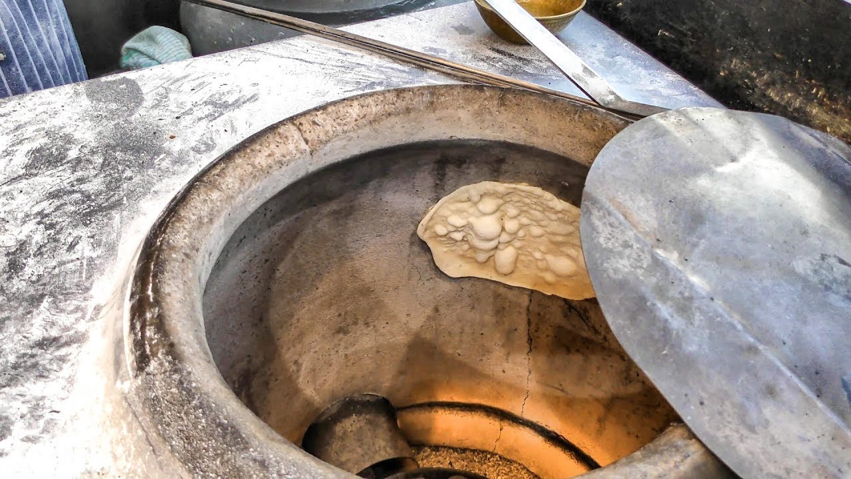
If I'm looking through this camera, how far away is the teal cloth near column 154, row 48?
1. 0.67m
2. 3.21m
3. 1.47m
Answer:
3. 1.47m
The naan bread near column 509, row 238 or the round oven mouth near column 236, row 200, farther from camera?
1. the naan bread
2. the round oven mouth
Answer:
1. the naan bread
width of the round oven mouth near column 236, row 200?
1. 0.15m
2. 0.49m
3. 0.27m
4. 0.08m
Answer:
2. 0.49m
